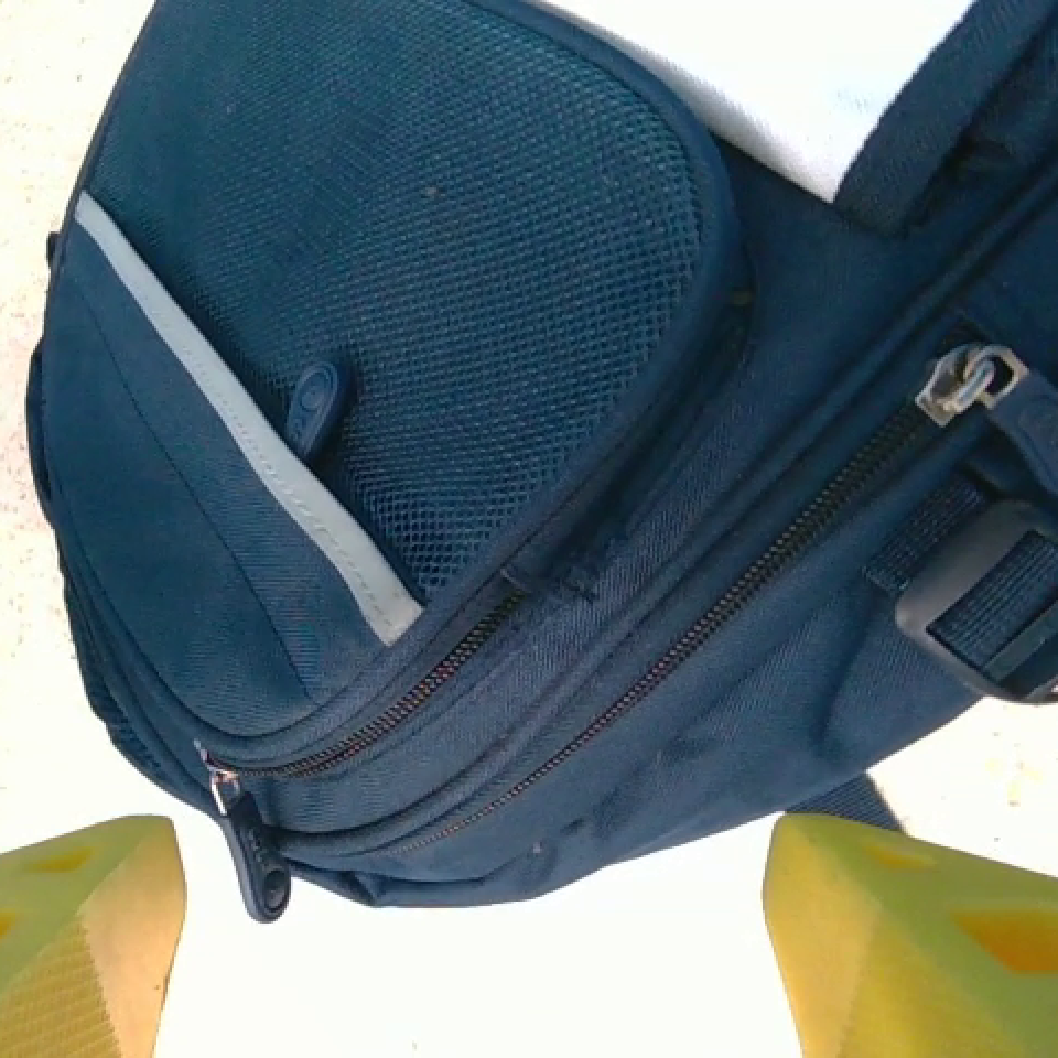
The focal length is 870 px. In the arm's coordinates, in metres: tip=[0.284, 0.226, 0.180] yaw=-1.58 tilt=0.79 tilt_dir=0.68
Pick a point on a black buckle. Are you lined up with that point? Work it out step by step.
Black buckle: pixel (1019, 620)
Spot straight below the gripper: (741, 753)
Gap right in the picture ≈ 0.051 m
Gap up in the picture ≈ 0.025 m
Picture right, in the arm's axes = (cos(yaw), sin(yaw)) = (cos(-1.58), sin(-1.58)) = (-0.009, -1.000)
Picture up, in the arm's axes = (-sin(yaw), cos(yaw)) = (1.000, -0.009)
Move = gap right × picture right + gap up × picture up = 0.051 × (-0.009, -1.000) + 0.025 × (1.000, -0.009) = (0.025, -0.051) m
Target = tip + move = (0.284, 0.226) + (0.025, -0.051) = (0.309, 0.175) m
Distance to move = √(0.025² + (-0.051)²) = 0.057 m
Lined up (within 0.02 m)? 0.057 ≥ 0.02, so no
